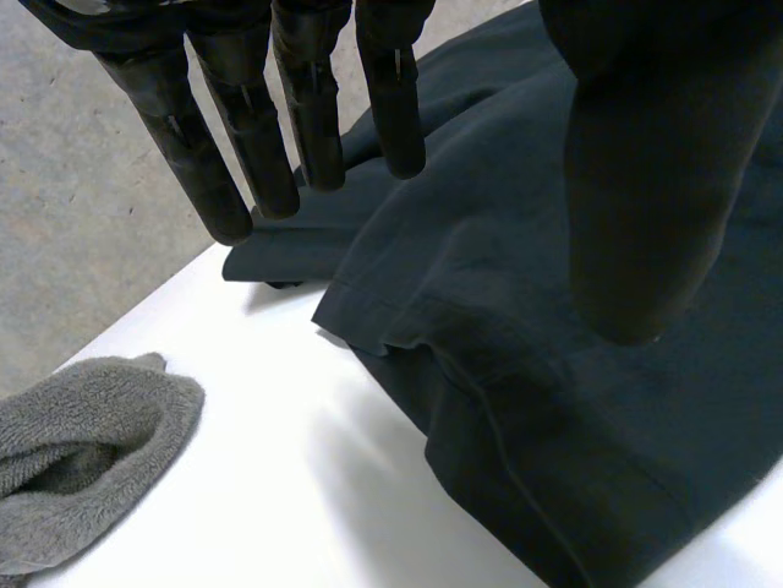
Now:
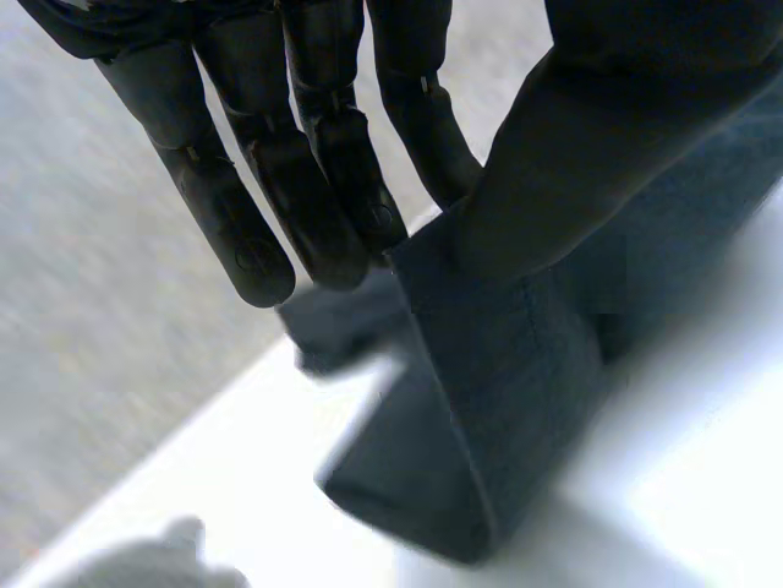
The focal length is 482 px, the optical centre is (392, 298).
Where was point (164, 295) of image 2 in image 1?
[119, 176]
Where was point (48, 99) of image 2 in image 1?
out of view
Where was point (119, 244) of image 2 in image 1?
[72, 122]
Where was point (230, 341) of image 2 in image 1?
[184, 224]
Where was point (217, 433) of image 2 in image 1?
[172, 302]
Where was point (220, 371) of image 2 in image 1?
[175, 252]
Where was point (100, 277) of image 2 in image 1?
[55, 153]
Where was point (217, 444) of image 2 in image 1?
[173, 310]
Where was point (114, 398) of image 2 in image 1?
[74, 270]
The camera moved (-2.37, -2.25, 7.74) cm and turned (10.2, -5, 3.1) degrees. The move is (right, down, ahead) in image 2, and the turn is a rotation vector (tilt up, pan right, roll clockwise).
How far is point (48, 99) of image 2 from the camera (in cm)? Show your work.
Match in image 1: out of view, so can't triangulate
Depth ≈ 51.0 cm
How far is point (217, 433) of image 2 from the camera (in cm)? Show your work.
Match in image 1: (172, 302)
Lens distortion: small
With the camera's turn undone = (172, 302) rotated by (-10.2, 5, -3.1) degrees = (220, 398)
Parallax in y = 398 − 433 = -35 px
Pixels from centre = 398 − 298 = 100 px
Depth = (focal length × move down − pixels from centre × move ahead) ÷ parallax = (482 × (-2.25) − 100 × 7.74) ÷ (-35) = (-1084.5 − 774) ÷ (-35) = -1858.5 ÷ (-35) = 53.1 cm
